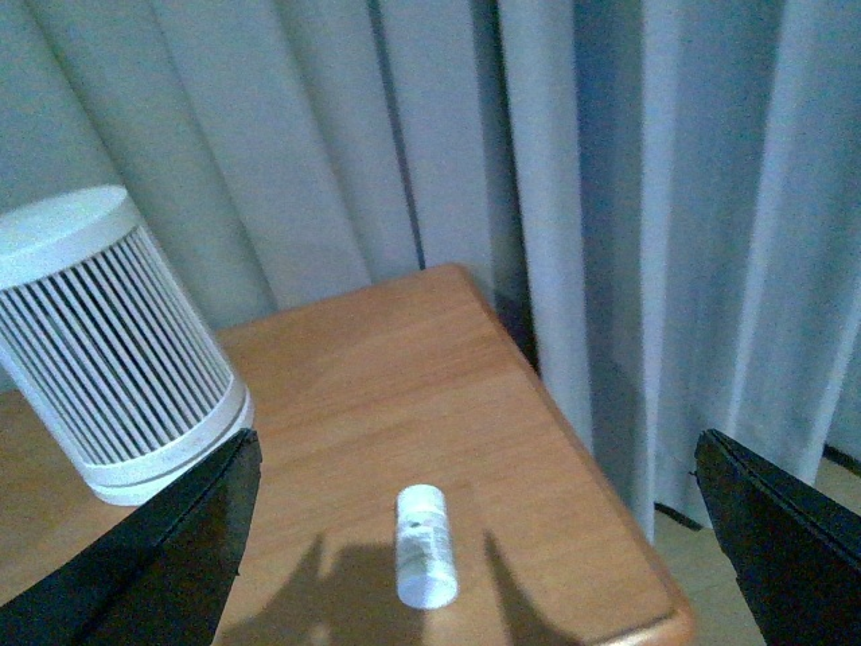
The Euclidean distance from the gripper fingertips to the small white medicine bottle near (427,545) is 7.1 inches.
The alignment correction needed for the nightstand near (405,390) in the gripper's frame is 1.1 inches to the left and 6.7 inches down.
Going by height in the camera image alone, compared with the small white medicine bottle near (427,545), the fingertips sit higher.
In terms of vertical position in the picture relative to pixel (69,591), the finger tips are further up.
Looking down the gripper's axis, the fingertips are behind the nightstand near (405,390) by 9.8 inches.
